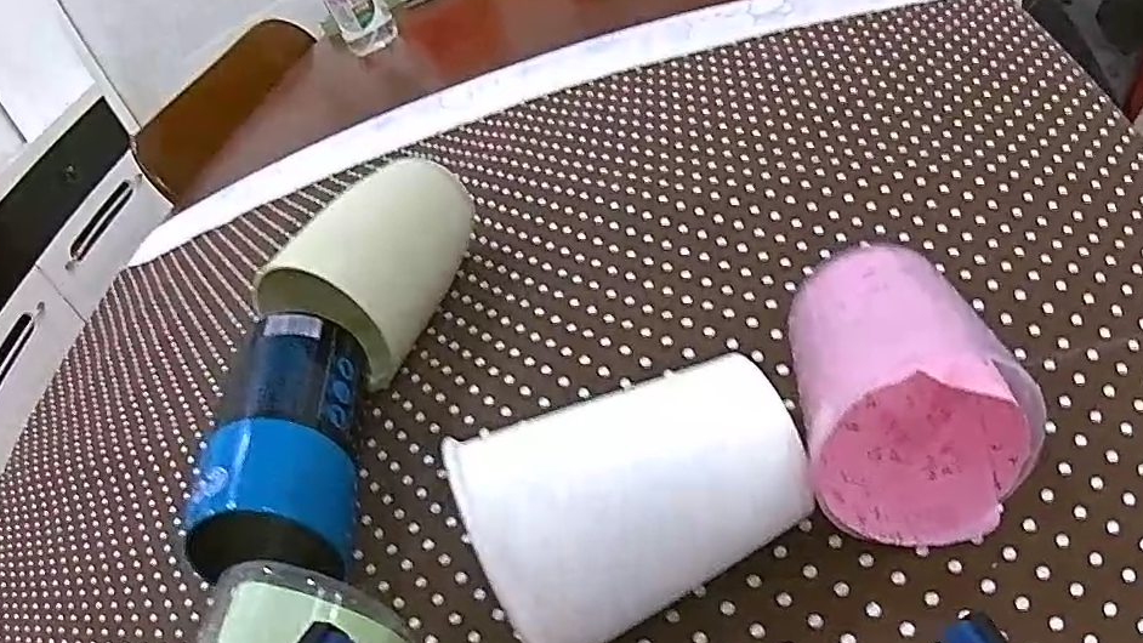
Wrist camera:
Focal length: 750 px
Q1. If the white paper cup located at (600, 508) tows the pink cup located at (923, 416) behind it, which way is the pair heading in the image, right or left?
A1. left

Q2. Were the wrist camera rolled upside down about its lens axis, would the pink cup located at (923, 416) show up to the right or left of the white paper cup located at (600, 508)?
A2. left

